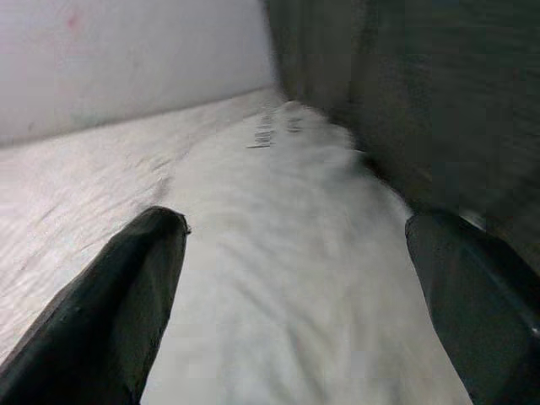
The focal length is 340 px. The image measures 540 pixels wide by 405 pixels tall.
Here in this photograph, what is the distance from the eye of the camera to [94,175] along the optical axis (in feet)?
3.069

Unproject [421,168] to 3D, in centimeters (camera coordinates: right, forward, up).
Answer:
(13.1, 29.8, 2.7)

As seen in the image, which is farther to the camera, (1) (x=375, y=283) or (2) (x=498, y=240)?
(1) (x=375, y=283)

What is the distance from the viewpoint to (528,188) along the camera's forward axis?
0.613 feet

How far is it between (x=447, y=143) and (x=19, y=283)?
665 mm

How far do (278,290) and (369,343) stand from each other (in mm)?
68

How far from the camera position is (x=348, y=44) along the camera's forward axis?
1.355ft

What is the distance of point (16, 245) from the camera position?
0.685 meters

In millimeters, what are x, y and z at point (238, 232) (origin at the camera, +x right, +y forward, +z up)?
(-27, 294, -28)

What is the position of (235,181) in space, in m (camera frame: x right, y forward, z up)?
(-0.036, 0.358, 0.019)

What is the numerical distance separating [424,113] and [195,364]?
9.85 inches

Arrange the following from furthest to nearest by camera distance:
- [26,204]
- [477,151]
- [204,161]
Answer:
1. [26,204]
2. [204,161]
3. [477,151]

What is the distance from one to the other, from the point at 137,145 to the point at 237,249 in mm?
920

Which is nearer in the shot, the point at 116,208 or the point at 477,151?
the point at 477,151

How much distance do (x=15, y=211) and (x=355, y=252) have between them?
0.897 m

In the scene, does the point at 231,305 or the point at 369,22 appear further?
the point at 369,22

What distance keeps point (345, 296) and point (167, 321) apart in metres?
0.157

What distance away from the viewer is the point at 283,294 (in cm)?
23.6

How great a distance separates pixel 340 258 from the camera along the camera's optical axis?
0.248m

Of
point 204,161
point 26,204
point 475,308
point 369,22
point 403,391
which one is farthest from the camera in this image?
point 26,204

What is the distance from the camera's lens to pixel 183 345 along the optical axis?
0.236 meters

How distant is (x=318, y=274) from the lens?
0.789ft

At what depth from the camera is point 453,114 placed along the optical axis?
236 millimetres
